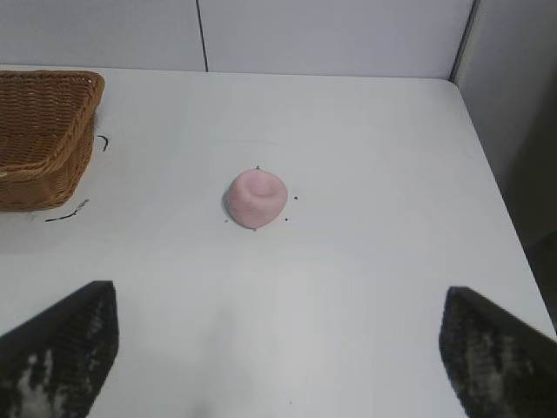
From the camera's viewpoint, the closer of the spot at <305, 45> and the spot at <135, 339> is the spot at <135, 339>.
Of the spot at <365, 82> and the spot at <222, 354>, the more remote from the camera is the spot at <365, 82>.
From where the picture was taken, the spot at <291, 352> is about 374 mm away.
